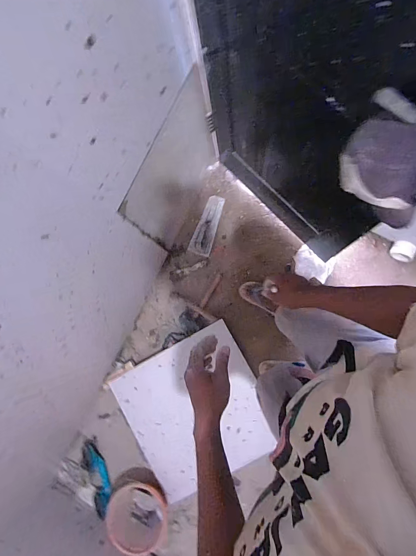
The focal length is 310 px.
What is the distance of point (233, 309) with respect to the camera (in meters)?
1.458

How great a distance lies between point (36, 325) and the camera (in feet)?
2.637

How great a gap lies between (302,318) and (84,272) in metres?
0.618

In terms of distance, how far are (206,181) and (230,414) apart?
1099 mm

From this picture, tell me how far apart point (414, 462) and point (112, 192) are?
0.846m

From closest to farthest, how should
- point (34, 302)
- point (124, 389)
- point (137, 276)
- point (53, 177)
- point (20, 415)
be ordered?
point (53, 177) → point (34, 302) → point (20, 415) → point (137, 276) → point (124, 389)

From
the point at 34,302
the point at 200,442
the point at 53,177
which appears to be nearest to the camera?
the point at 200,442

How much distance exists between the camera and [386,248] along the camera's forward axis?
56.06 inches

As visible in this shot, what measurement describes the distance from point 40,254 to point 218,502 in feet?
1.954

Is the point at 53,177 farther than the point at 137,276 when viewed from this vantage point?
No

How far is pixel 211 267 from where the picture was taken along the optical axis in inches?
59.78

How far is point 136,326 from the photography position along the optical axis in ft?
5.031

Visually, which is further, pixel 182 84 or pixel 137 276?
pixel 137 276

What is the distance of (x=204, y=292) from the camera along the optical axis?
59.57 inches

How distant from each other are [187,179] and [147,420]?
1.120 m

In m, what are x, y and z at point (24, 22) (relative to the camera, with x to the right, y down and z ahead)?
(-0.269, -0.373, 0.453)

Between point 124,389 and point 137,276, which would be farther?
point 124,389

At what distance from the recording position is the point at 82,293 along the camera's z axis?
93.6cm

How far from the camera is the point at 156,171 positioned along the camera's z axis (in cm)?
119.3

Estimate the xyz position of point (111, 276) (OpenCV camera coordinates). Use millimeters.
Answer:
(-334, -6, 1075)

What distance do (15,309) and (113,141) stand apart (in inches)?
17.96

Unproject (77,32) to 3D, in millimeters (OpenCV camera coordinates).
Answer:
(-226, -423, 533)

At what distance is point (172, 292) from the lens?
1.532 m
